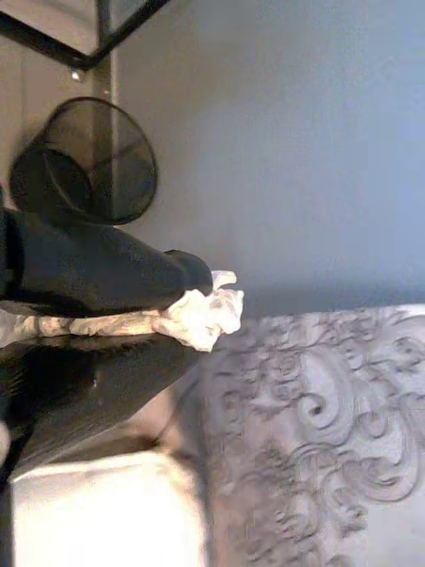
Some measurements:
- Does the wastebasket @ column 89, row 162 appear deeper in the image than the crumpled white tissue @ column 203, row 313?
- yes
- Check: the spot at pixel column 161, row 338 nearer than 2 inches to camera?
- no
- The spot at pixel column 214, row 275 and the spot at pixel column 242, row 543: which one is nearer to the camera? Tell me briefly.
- The spot at pixel column 214, row 275 sits closer.
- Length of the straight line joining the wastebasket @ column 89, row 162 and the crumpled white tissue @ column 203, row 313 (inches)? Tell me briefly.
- They're about 33.7 inches apart.
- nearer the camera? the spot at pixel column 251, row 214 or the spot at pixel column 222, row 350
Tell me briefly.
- The spot at pixel column 222, row 350 is nearer.
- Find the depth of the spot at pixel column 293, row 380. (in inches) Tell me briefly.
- Looks like 12.4 inches.
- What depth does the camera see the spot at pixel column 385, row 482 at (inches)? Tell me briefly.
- About 10.8 inches from the camera.
